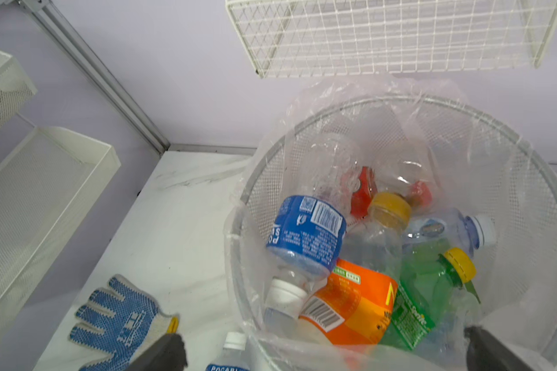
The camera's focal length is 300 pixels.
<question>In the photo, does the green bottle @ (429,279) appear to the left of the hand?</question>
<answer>No.</answer>
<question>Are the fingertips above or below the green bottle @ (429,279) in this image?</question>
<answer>Below.</answer>
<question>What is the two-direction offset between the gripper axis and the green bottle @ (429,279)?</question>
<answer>Right by 4.0 inches; down by 4.4 inches.</answer>
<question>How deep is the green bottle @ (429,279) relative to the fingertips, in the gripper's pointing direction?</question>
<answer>Roughly 5.5 inches.</answer>
